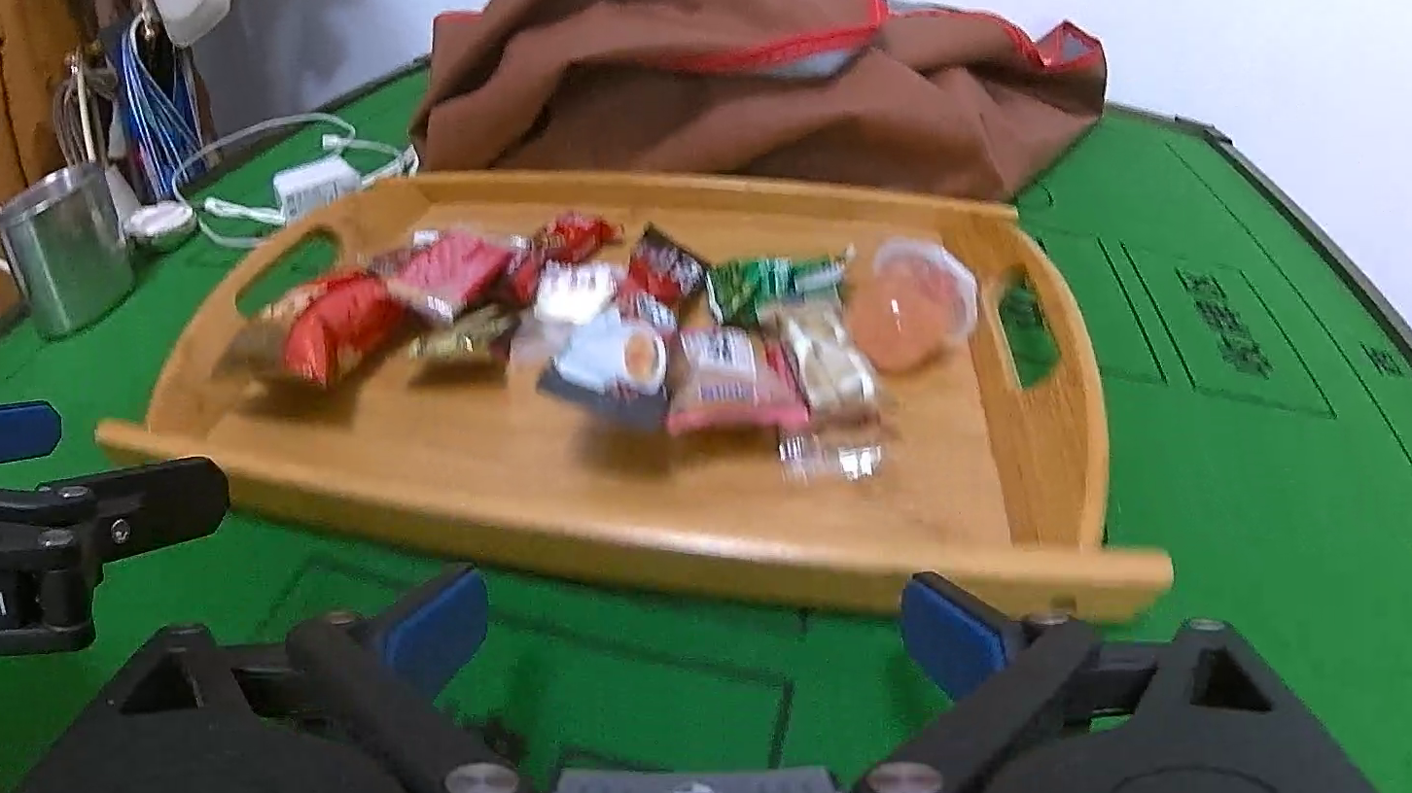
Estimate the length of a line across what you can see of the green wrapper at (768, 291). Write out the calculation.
Real span ≈ 5.4 cm
Opposite edges: (708, 295), (839, 287)
Span in the image = √((839 − 708)² + (295 − 287)²) = 131 px
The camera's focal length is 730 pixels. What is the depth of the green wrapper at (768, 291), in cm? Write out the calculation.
Depth = focal length × real span ÷ span in the image = 730 × 5.4 ÷ 131 = 30.1 cm
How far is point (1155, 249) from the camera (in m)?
0.40
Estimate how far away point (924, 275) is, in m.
0.26
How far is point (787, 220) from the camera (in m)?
0.38
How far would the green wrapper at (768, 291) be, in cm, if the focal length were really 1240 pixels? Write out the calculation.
Depth = focal length × real span ÷ span in the image = 1240 × 5.4 ÷ 131 = 51.1 cm
